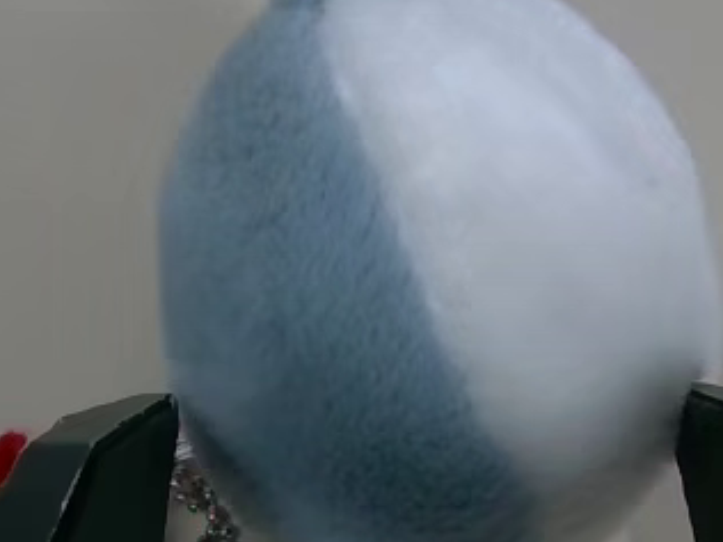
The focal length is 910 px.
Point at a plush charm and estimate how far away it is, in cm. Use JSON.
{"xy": [445, 280], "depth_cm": 8.2}
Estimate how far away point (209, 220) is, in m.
0.09
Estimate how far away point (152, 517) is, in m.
0.09
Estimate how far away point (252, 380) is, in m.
0.09
